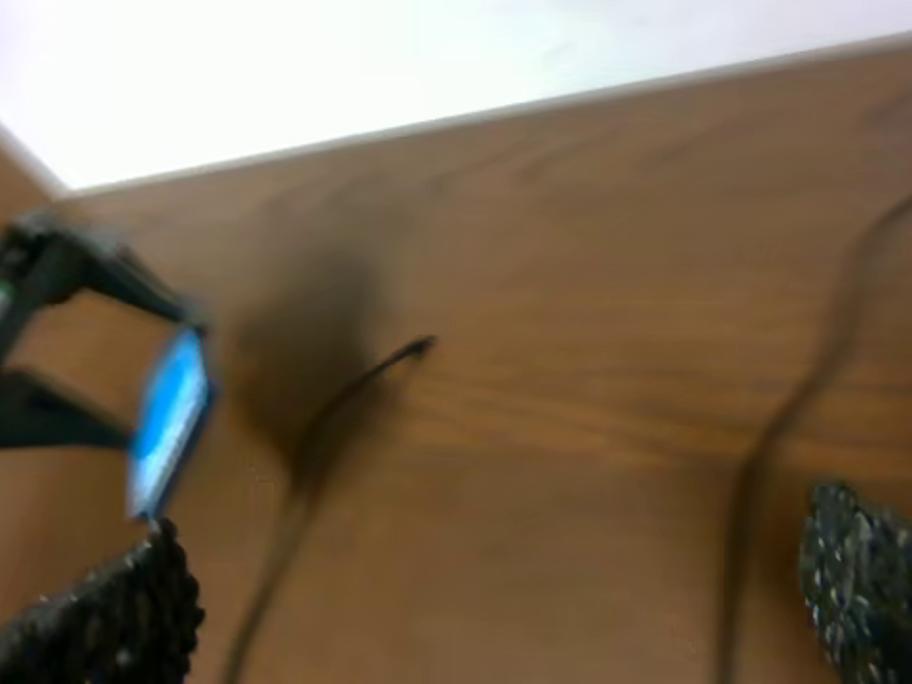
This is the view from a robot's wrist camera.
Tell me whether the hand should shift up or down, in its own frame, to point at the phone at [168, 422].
Down
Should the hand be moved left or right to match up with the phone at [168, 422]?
Left
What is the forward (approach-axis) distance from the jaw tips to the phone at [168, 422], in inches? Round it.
About 6 in
